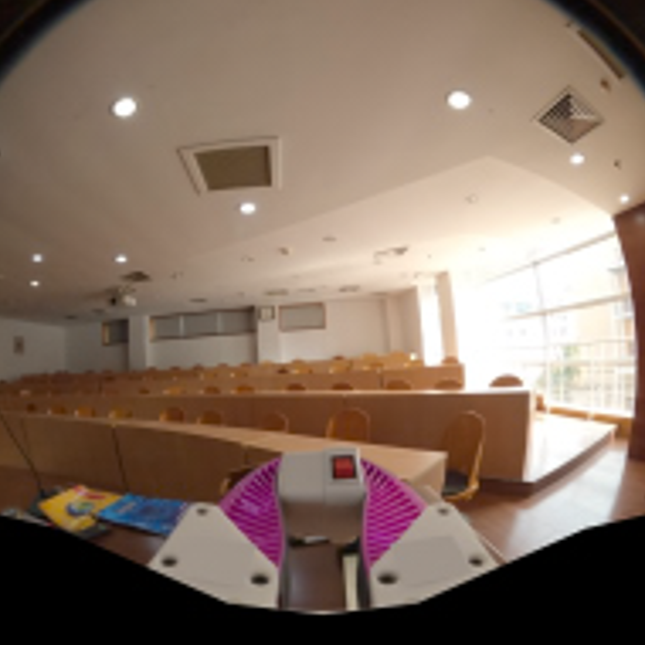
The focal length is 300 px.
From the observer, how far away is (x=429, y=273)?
5.175m

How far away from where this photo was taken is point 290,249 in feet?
10.852

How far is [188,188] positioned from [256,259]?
1.895m

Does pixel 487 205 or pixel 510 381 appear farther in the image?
pixel 510 381

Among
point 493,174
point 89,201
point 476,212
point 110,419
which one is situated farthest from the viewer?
point 110,419

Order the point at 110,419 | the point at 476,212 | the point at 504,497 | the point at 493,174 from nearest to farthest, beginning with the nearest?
the point at 493,174, the point at 504,497, the point at 476,212, the point at 110,419

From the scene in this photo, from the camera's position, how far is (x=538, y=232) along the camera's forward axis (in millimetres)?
2715

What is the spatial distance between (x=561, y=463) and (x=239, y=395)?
11.997ft

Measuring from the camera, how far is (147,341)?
6.772 metres

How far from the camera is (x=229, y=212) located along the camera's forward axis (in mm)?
2144

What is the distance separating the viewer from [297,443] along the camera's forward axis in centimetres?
183.0

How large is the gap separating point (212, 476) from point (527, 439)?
102.44 inches

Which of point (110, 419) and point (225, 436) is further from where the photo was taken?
point (110, 419)

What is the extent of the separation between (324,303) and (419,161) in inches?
222.02

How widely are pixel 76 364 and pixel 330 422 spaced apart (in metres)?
7.781

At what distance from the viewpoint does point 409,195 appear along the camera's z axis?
209.2 centimetres

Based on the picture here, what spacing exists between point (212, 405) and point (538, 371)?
16.737 feet

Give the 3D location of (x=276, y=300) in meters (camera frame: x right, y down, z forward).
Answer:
(-1.039, -0.512, 6.704)

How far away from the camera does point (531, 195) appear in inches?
72.60

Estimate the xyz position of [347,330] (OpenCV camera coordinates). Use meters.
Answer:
(0.606, 0.195, 7.068)

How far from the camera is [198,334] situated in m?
6.996

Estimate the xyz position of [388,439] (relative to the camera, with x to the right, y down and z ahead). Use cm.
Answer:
(63.3, 110.4, 262.4)

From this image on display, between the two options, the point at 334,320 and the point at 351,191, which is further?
the point at 334,320
